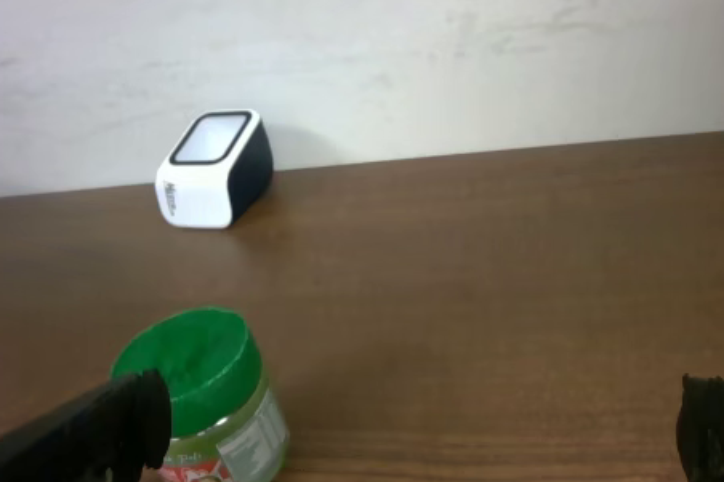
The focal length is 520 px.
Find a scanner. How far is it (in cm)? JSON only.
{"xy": [213, 168], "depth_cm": 52.1}
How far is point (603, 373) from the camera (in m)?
0.31
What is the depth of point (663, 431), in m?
0.27
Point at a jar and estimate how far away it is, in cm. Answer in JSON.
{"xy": [205, 401], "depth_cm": 23.1}
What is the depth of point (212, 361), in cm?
24.3
